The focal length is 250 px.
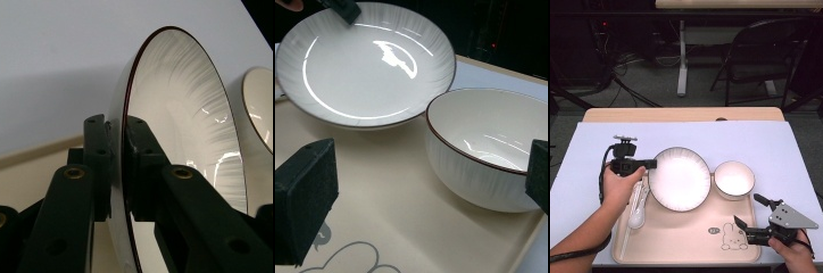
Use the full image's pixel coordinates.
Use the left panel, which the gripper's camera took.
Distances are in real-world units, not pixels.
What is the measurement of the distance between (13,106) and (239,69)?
33.9cm

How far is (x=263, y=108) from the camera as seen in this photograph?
12.24 inches

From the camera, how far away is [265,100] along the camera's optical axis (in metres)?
0.310

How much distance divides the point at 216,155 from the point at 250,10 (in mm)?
438

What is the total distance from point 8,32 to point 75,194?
0.676ft

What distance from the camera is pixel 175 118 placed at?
0.210 m

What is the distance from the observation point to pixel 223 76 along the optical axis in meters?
0.368

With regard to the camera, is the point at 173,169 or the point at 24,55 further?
the point at 24,55

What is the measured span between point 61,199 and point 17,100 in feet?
0.513

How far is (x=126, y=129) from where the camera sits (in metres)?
0.104

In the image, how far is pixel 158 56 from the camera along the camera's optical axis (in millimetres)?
178

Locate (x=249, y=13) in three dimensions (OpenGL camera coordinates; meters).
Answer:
(0.222, 0.247, -0.533)

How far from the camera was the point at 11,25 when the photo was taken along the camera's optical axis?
0.212m

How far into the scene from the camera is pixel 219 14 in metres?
0.435

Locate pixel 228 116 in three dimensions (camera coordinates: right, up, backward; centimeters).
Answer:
(7.7, 1.7, -22.8)

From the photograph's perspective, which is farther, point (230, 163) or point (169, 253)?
point (230, 163)

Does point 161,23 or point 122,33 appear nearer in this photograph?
point 122,33
